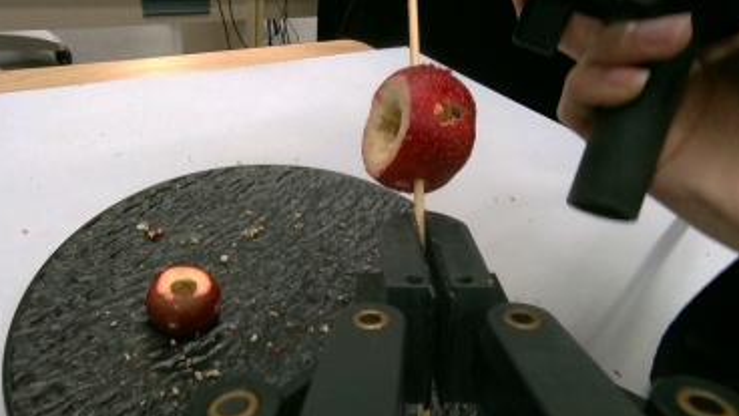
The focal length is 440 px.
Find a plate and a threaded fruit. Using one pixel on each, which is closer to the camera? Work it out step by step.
Plate: at (71, 316), depth ~ 17.4 cm
Threaded fruit: at (418, 127), depth ~ 8.4 cm
Compare the depths: 8.4 < 17.4
Answer: threaded fruit
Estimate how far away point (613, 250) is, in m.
0.312
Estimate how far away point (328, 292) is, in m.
0.222
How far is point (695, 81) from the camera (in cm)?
15.6
